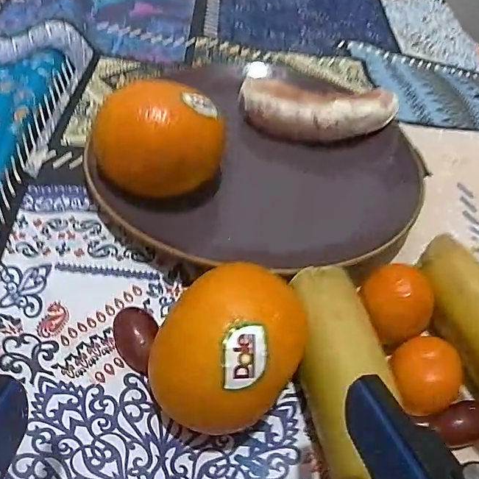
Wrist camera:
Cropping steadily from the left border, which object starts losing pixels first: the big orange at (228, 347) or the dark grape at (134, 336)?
the dark grape
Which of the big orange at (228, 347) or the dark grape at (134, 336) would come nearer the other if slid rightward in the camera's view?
the dark grape
